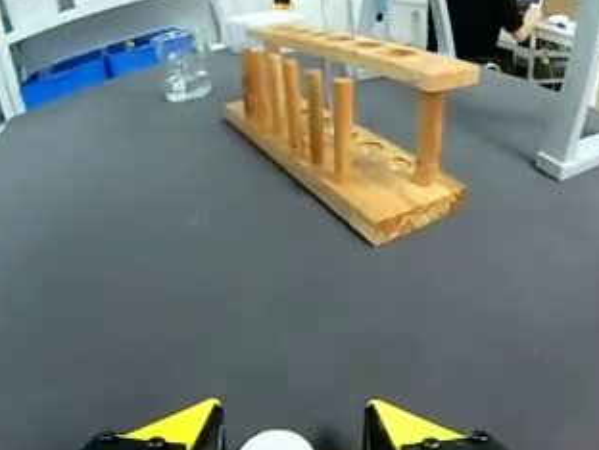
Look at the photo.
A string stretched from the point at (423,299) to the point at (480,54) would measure 156 cm.
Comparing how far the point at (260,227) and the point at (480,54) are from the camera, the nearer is the point at (260,227).
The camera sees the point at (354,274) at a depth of 19 cm.
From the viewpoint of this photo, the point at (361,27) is 44 cm away.
